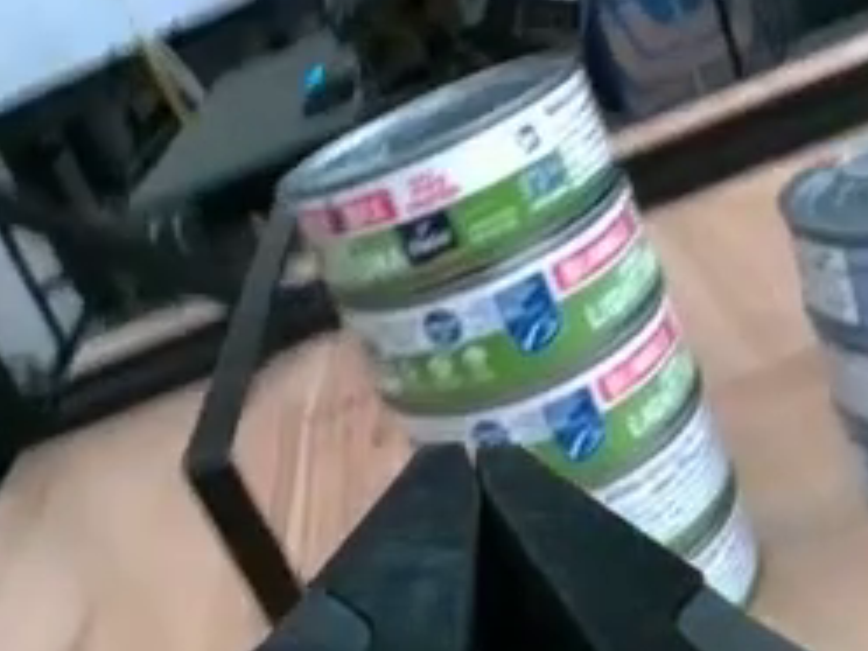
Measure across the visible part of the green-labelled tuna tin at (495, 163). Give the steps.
Real size ≈ 7.9 cm
Edge pixels: (313, 246), (600, 116)
Apparent size = sqrt((600 - 313)^2 + (246 - 116)^2) = 315 px
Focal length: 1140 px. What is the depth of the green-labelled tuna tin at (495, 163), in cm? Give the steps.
Distance from the camera = focal length * real size / apparent size = 1140 * 7.9 / 315 = 28.6 cm
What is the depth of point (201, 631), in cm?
50.7
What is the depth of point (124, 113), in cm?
335.0
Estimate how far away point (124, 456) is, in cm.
72.5
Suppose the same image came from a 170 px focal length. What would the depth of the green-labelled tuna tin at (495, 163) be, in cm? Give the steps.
Distance from the camera = focal length * real size / apparent size = 170 * 7.9 / 315 = 4.3 cm
